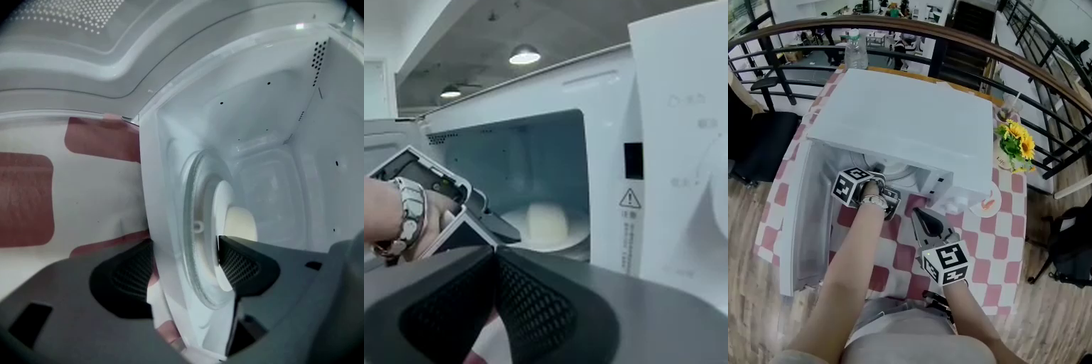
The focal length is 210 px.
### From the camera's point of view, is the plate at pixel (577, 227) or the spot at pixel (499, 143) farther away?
The spot at pixel (499, 143)

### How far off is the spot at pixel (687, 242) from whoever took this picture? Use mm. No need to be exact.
92 mm

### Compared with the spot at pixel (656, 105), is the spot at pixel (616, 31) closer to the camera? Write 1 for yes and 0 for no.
0

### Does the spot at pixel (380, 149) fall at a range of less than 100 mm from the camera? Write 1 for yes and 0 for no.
0

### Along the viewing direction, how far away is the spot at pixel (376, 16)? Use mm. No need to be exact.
1970 mm

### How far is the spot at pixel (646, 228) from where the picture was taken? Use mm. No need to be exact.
105 mm

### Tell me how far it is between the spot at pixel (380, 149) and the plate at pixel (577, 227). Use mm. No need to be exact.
316 mm

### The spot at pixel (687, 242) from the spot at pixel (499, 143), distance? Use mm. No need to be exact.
414 mm

